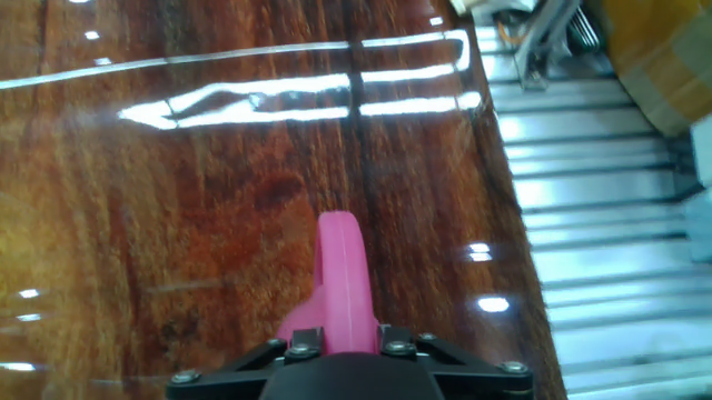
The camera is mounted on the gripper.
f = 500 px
<question>How much extra depth does point [506, 119] have over point [590, 345] in meters?</question>
<answer>0.081 m</answer>
<question>depth of point [630, 189]
(Unit: meters)</question>
<answer>0.538 m</answer>
<question>Taking 0.67 m as the threshold, is point [648, 223] beyond it from the camera? Write 1 for yes and 0 for no.</question>
<answer>0</answer>
<question>How far off is point [75, 67] from whoever took this picture in meters?</question>
<answer>0.540 m</answer>
<question>Estimate the distance from the camera to point [297, 21]. (Unit: meters)</question>
<answer>0.583 m</answer>
<question>What's the depth to point [680, 243] in meters?</question>
<answer>0.521 m</answer>
<question>distance point [297, 21] and point [506, 119]
(Unit: meters)</question>
<answer>0.263 m</answer>
<question>Between point [75, 67] and point [630, 189], what's the distance in meters?</question>
<answer>0.607 m</answer>
